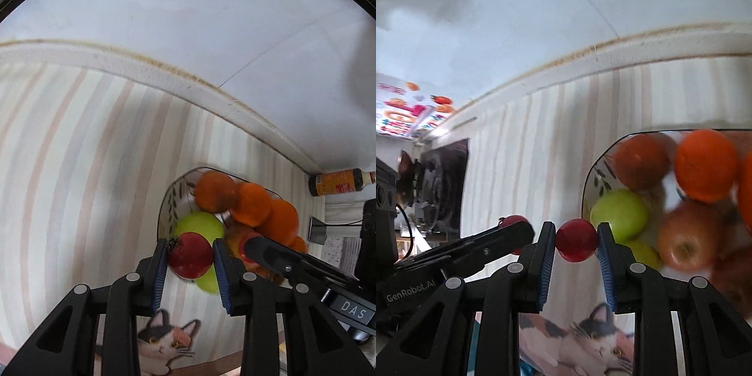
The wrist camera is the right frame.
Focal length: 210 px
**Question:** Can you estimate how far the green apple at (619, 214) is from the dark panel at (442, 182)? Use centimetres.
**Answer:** Roughly 51.5 cm.

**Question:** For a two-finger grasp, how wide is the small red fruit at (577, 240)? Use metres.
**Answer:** Roughly 0.025 m.

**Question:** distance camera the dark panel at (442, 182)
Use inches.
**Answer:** Roughly 19.5 in.

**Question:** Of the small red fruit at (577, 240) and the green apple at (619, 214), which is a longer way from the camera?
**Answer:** The green apple.

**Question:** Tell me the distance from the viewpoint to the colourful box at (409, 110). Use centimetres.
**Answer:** Roughly 47.0 cm.

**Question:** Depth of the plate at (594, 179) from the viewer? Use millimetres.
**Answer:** Roughly 239 mm.

